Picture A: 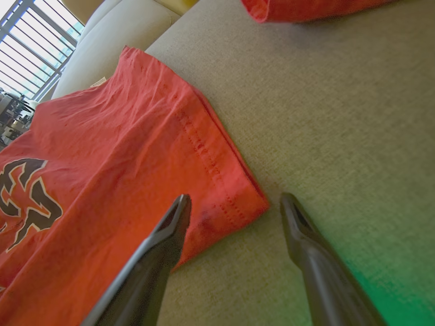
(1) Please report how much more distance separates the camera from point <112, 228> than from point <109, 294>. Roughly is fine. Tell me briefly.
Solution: 8 centimetres.
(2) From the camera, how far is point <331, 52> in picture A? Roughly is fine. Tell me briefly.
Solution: Its depth is about 12 centimetres.
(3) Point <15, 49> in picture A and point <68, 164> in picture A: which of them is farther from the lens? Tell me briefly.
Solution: Point <15, 49> in picture A is further away.
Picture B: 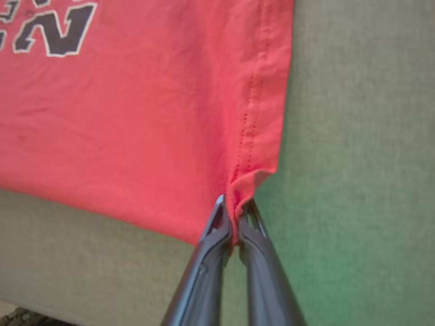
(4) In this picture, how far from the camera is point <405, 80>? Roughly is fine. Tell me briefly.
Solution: About 11 centimetres from the camera.
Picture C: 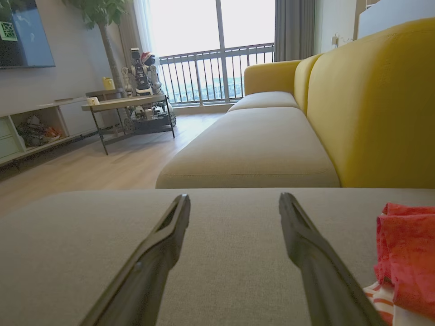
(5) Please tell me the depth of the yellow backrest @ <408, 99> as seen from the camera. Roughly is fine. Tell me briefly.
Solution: Depth: 46 centimetres.
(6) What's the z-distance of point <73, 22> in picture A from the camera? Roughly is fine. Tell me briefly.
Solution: About 323 centimetres.
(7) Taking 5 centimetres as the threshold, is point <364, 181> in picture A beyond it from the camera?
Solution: Yes
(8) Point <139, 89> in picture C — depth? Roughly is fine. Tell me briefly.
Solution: Estimated at 302 centimetres.
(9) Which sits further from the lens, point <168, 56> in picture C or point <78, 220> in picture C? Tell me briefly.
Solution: The farther one is point <168, 56> in picture C.
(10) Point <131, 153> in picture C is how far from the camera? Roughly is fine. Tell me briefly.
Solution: Roughly 221 centimetres.
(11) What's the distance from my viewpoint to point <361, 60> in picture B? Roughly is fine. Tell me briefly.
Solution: Depth: 12 centimetres.
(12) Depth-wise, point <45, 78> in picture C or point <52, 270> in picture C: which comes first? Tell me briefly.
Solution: Point <52, 270> in picture C, it seems.
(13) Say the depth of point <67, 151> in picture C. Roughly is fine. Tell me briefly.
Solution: I'd say 259 centimetres.
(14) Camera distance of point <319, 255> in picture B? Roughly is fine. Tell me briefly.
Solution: 12 centimetres.
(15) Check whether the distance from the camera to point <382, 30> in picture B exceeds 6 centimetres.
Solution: Yes
